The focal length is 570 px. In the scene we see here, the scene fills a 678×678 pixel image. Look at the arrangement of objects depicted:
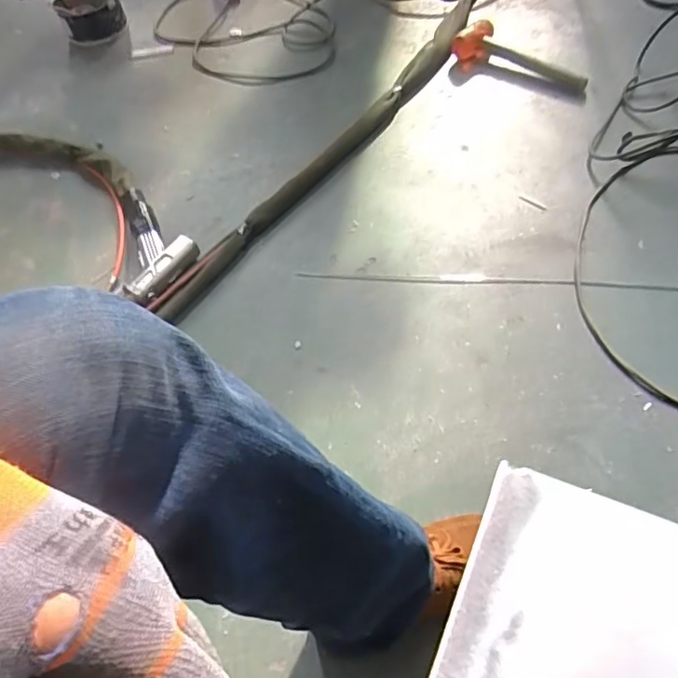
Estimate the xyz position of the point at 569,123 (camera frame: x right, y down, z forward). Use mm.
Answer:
(430, -402, 1067)

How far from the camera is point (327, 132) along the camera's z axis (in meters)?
1.095

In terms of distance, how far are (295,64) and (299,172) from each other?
15.63 inches

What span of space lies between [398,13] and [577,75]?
0.473 m

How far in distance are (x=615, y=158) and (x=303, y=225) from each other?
1.766ft

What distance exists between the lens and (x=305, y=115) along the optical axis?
46.23 inches

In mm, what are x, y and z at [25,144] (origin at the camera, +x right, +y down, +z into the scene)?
(-626, -388, 1144)

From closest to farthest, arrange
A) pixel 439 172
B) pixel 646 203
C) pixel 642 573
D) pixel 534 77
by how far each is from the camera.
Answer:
pixel 642 573, pixel 646 203, pixel 439 172, pixel 534 77

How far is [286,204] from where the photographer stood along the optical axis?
3.271 ft

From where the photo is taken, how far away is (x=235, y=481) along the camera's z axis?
0.989ft

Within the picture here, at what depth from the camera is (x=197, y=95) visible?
1.234m

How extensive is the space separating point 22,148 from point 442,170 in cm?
83.1

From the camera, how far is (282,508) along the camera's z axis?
1.169 feet

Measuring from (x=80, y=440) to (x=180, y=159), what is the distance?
0.986 meters

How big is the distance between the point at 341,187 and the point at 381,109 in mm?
227

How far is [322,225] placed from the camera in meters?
0.962

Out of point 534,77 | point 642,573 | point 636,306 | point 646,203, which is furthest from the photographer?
point 534,77

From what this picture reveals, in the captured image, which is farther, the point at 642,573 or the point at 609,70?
the point at 609,70

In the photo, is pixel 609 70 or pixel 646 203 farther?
pixel 609 70

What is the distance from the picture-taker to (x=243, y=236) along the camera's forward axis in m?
0.962

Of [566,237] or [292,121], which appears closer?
[566,237]

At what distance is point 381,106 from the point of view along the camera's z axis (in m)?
1.121

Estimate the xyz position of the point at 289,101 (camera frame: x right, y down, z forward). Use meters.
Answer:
(-0.105, -0.501, 1.207)
